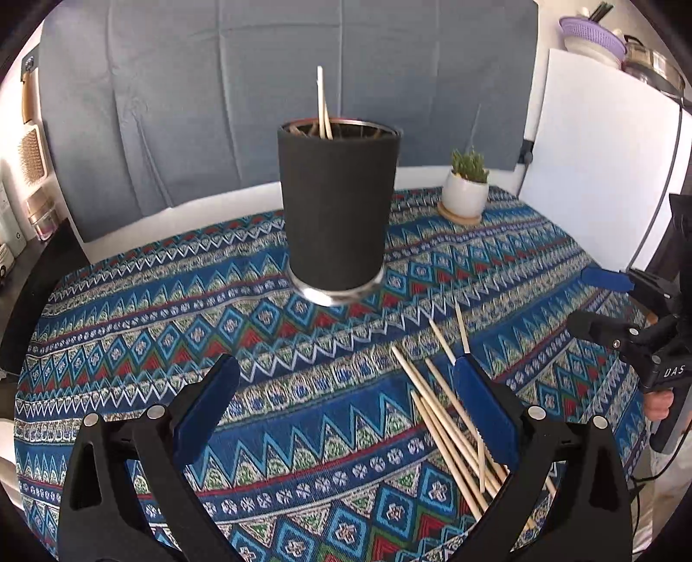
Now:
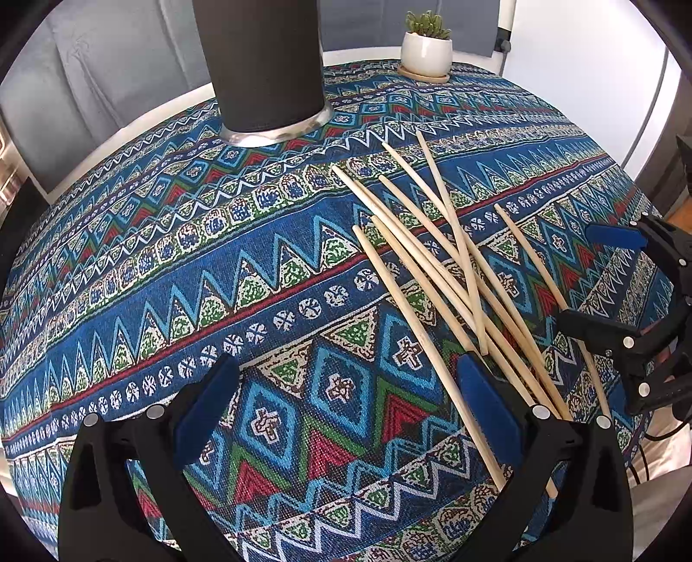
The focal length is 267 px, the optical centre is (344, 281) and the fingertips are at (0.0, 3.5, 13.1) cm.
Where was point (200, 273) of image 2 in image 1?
[290, 428]
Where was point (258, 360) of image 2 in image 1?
[341, 495]
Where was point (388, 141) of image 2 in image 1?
[433, 317]
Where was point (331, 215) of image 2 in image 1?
[391, 393]
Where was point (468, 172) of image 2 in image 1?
[491, 347]
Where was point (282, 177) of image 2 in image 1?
[354, 355]
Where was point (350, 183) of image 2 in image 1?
[404, 364]
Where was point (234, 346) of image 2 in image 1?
[324, 486]
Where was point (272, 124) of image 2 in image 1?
[338, 287]
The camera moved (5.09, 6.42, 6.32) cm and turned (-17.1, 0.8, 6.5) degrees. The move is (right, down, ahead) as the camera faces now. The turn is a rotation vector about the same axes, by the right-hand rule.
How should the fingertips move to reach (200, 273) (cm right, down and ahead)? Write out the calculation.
In image 1: (290, 428)
Lens distortion: too large to triangulate
Estimated depth: about 14.1 cm
Right of the camera: about -8.5 cm
Down from the camera: about -0.5 cm
From the fingertips = (right, down, depth) - fingertips = (-8.5, -0.5, 14.1) - (0.0, 3.5, 13.1) = (-8.5, -4.0, 1.0) cm
Would the fingertips close on that exact spot? no
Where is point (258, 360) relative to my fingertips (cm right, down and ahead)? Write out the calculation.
In image 1: (341, 495)
Lens distortion: too large to triangulate
Estimated depth: about 11.7 cm
Right of the camera: about -4.1 cm
Down from the camera: about 3.7 cm
From the fingertips = (right, down, depth) - fingertips = (-4.1, 3.7, 11.7) - (0.0, 3.5, 13.1) = (-4.1, 0.2, -1.4) cm
Would the fingertips close on that exact spot? maybe
